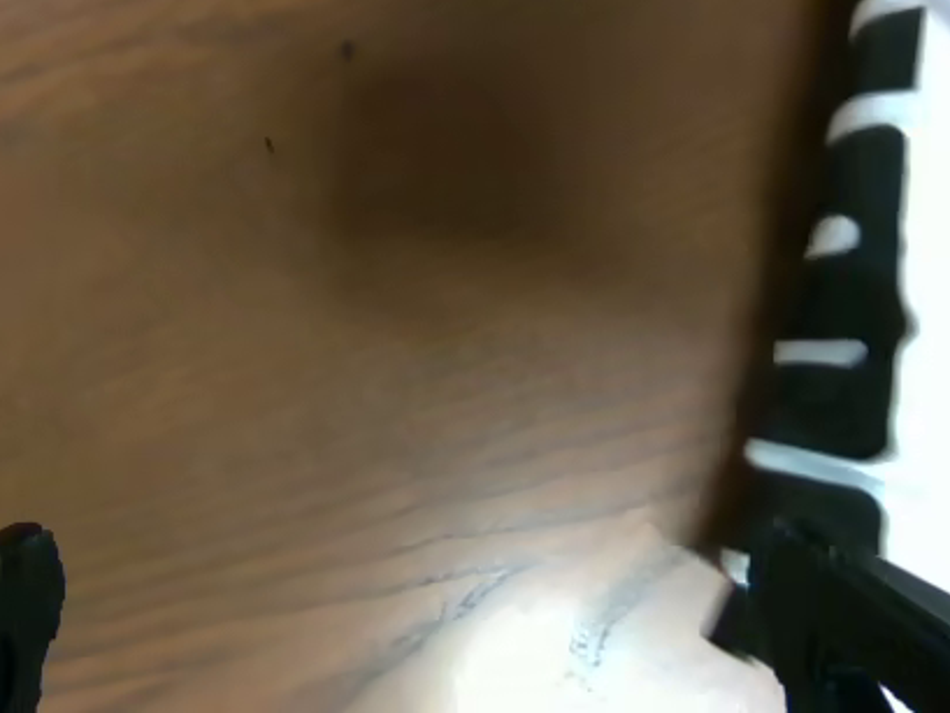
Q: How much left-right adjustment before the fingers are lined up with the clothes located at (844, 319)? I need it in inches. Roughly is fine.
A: right 5
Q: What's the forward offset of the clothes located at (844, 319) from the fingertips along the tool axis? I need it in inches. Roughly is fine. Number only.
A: 4
